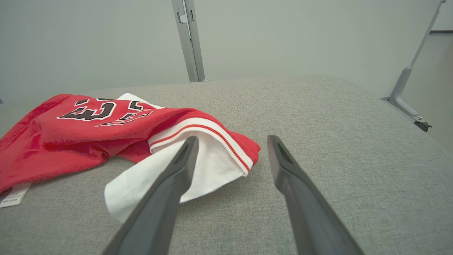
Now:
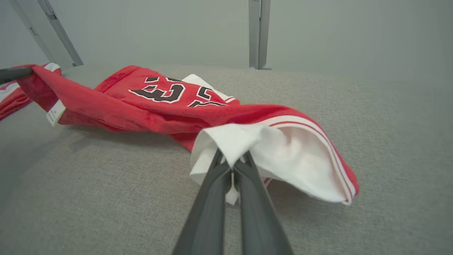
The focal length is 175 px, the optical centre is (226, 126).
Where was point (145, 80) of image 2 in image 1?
[75, 104]
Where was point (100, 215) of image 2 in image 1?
[38, 240]
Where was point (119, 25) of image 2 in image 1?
[44, 56]
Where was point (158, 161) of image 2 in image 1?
[96, 176]
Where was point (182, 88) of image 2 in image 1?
[113, 104]
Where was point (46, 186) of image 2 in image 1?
out of view
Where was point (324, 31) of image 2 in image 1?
[246, 45]
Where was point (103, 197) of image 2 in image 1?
[39, 222]
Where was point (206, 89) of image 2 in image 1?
[137, 102]
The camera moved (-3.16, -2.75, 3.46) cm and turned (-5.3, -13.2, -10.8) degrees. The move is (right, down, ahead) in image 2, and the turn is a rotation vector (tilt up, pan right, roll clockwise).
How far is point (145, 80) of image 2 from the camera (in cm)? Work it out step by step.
Same point in image 1: (75, 104)
Lens distortion: too large to triangulate
Estimated depth ≈ 27.2 cm
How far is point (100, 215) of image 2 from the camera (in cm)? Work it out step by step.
Same point in image 1: (38, 240)
Lens distortion: too large to triangulate
Estimated depth ≈ 16.8 cm
